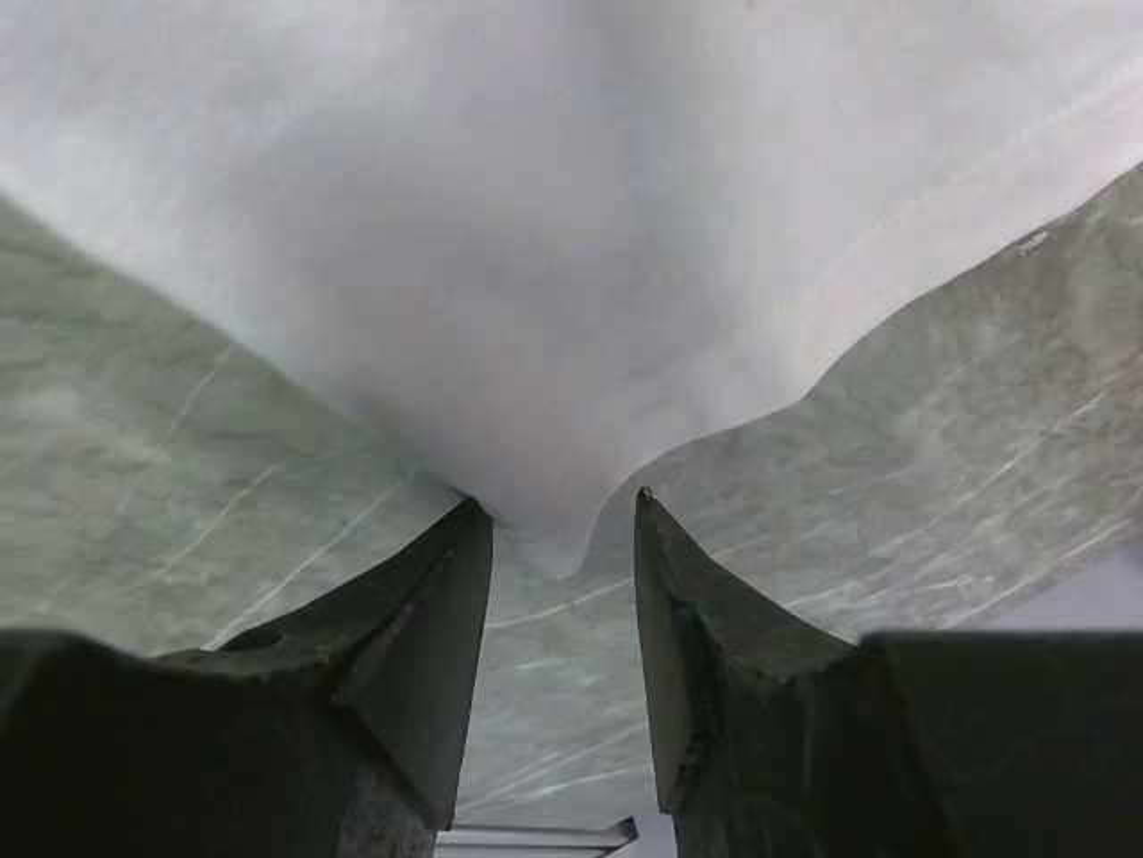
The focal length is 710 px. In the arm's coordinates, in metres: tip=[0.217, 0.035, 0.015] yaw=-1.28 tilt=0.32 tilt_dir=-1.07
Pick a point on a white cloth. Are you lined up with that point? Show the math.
White cloth: pixel (561, 240)
Spot straight below the gripper: (551, 486)
Offset right in the image ~ 0.004 m
Offset up in the image ~ 0.060 m
Image right, in the arm's axes = (cos(yaw), sin(yaw)) = (cos(-1.28), sin(-1.28)) = (0.287, -0.958)
Image up, in the arm's axes = (-sin(yaw), cos(yaw)) = (0.958, 0.287)
Move = offset right * image right + offset up * image up = 0.004 * (0.287, -0.958) + 0.060 * (0.958, 0.287) = (0.059, 0.013) m
Target = tip + move = (0.217, 0.035) + (0.059, 0.013) = (0.276, 0.048) m
Length of the move = sqrt(0.059**2 + 0.013**2) = 0.060 m
Lined up (within 0.02 m)? 0.060 >= 0.02, so no
